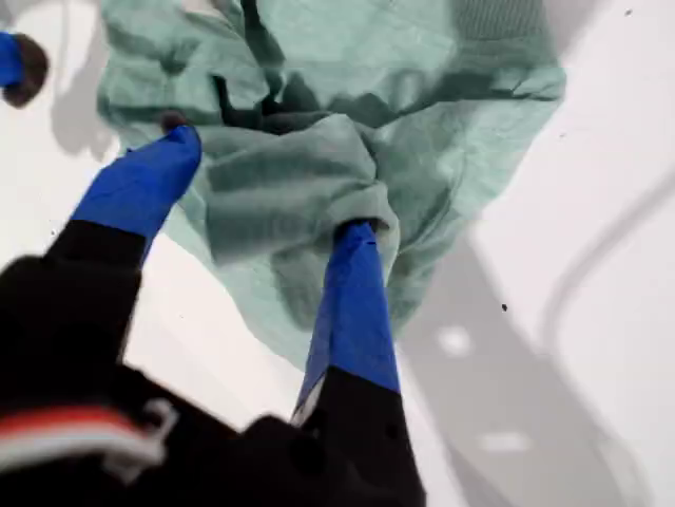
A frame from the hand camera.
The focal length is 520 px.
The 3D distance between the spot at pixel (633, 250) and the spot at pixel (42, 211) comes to 34.9 cm.
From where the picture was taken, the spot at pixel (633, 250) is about 17.4 cm away.
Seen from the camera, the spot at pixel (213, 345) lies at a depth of 29.9 cm.
